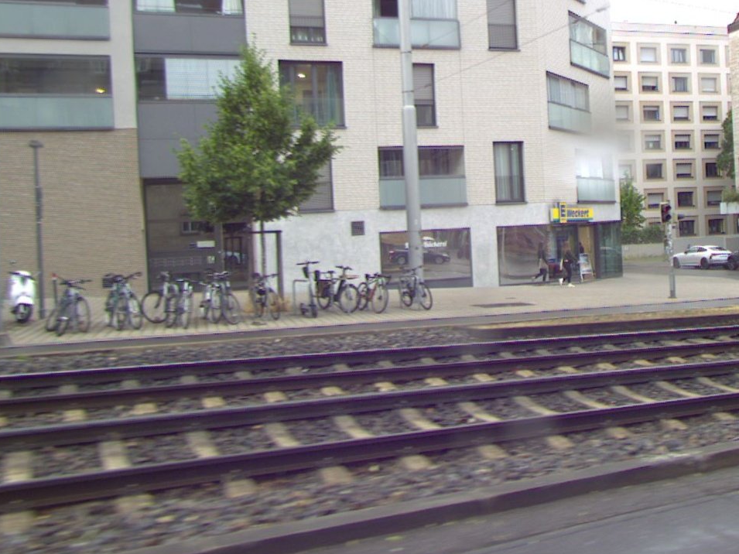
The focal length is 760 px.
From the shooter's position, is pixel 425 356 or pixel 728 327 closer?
pixel 425 356

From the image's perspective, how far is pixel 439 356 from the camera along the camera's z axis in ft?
34.8

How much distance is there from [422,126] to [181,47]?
28.6 feet

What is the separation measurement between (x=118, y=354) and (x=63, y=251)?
16545mm

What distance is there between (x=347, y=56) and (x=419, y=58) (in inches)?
110

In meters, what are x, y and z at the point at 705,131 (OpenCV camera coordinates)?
(33.99, -14.06, 73.08)

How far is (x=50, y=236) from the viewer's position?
25641 millimetres

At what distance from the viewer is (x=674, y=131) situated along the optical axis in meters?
72.4

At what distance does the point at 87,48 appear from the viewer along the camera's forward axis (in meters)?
25.5

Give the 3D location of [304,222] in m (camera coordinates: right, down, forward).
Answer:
(-2.23, -1.87, 27.31)

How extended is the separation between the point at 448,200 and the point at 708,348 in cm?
1804

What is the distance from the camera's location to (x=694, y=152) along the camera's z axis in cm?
7253

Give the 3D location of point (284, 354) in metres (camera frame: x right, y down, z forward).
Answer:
(-1.08, 0.96, 10.27)

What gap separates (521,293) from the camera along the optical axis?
2217 cm

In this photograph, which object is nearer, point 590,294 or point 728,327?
point 728,327

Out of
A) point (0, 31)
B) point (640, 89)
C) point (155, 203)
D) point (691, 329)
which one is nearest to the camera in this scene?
point (691, 329)

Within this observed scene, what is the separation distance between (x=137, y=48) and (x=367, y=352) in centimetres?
1901

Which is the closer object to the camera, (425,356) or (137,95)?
(425,356)

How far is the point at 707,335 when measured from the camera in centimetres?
1237

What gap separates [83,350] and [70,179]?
54.4ft

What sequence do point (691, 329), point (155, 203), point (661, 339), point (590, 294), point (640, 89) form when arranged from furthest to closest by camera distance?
point (640, 89) > point (155, 203) > point (590, 294) > point (691, 329) > point (661, 339)

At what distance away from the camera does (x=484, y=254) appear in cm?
2884

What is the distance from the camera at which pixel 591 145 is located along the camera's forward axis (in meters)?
33.4
